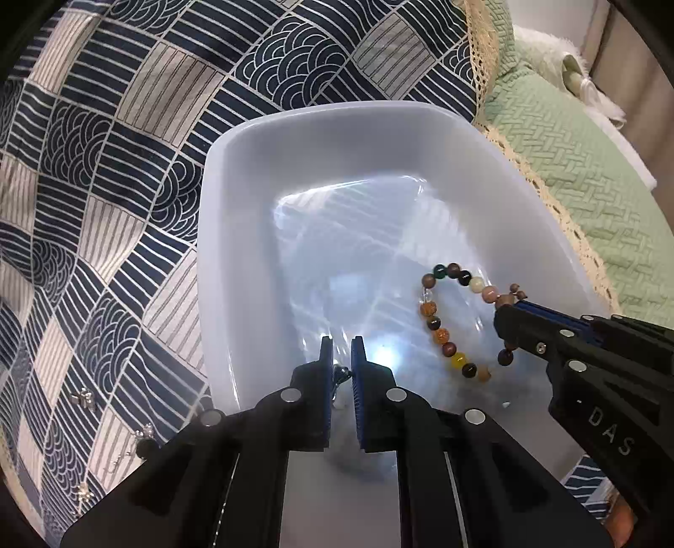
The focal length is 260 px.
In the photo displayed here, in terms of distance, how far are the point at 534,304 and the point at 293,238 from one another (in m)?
0.17

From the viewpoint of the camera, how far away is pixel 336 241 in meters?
0.20

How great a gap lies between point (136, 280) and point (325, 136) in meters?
0.20

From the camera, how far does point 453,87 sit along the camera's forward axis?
0.613 feet

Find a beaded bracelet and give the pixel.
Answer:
(438,325)

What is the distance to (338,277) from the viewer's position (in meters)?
0.18

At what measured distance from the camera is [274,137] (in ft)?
0.57

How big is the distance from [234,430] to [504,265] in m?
0.20

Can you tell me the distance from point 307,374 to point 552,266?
0.16 m

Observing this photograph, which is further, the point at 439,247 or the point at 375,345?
the point at 439,247

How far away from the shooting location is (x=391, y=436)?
0.06 m

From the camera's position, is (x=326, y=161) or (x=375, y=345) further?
(x=326, y=161)

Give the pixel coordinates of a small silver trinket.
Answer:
[339, 374]

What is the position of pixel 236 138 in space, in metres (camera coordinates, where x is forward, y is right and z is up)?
(0.155, -0.071, 0.101)

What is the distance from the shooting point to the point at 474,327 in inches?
6.47

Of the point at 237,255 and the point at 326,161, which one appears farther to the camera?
the point at 326,161

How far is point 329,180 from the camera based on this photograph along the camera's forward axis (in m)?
0.22

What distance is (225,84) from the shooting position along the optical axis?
147 millimetres

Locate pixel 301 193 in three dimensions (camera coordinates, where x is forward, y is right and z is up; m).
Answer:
(0.215, -0.029, 0.075)

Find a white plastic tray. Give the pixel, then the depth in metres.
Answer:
[228, 236], 0.118 metres
